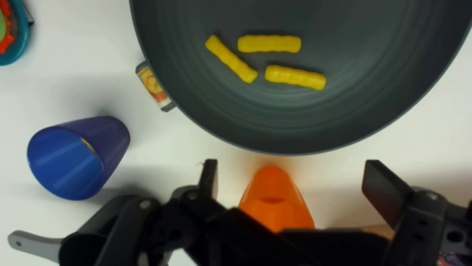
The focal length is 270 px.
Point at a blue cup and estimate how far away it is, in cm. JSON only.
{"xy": [77, 148], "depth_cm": 31.7}
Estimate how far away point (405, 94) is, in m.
0.223
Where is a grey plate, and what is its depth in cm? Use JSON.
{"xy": [381, 44], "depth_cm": 23.8}
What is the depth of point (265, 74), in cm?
25.4
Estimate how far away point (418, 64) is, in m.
0.222
